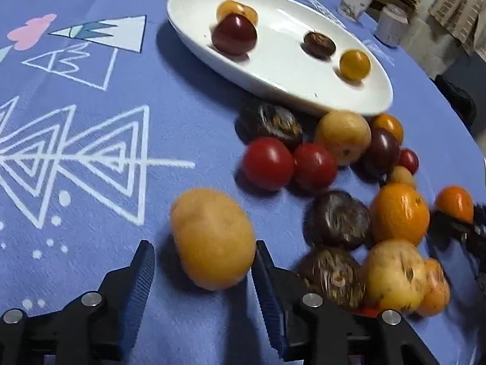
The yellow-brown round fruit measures 1.2 inches across.
